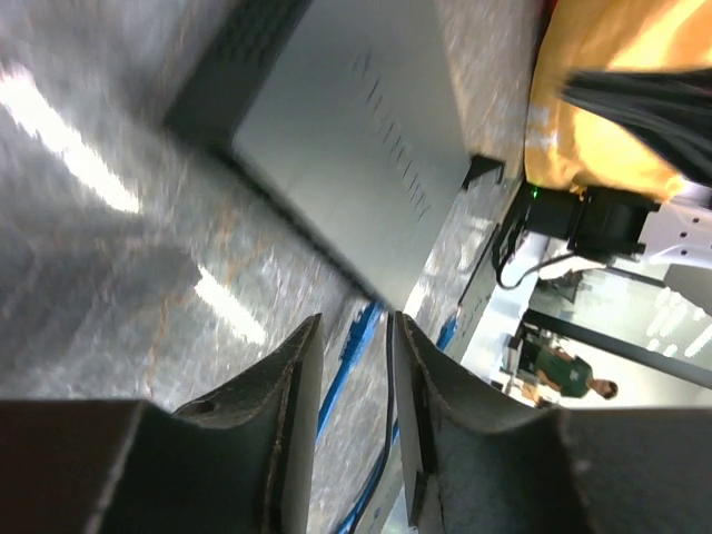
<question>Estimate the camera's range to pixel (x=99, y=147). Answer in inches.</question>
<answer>4 in</answer>
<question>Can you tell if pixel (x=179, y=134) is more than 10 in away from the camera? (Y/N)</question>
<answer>N</answer>
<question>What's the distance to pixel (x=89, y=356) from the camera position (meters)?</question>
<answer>0.11 m</answer>
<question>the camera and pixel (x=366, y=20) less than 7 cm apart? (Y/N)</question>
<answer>N</answer>
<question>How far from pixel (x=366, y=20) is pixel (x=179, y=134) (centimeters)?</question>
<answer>7 cm</answer>
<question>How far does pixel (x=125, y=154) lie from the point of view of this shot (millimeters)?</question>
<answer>106 mm</answer>
